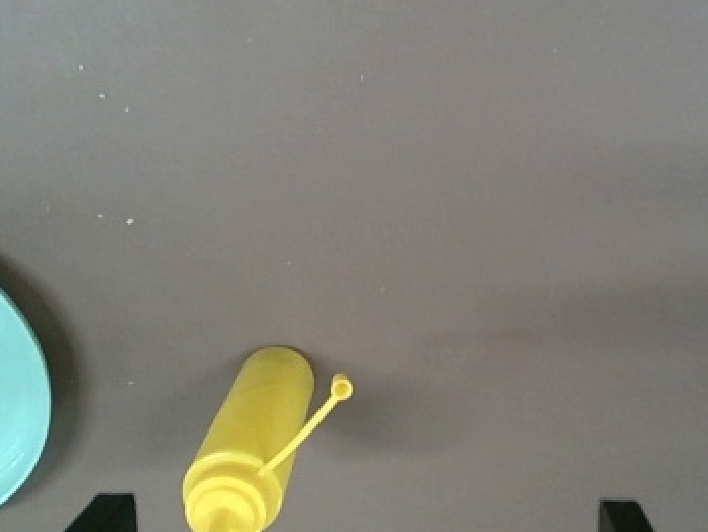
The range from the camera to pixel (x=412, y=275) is 488 millimetres.
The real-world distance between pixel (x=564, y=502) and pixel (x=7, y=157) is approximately 417 millimetres.
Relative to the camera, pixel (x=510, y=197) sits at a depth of 469 millimetres.
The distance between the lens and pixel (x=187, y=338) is 515 millimetres.
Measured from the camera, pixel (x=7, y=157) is 492 millimetres away.
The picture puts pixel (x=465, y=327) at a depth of 494 millimetres.
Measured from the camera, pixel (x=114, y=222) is 497 millimetres away.
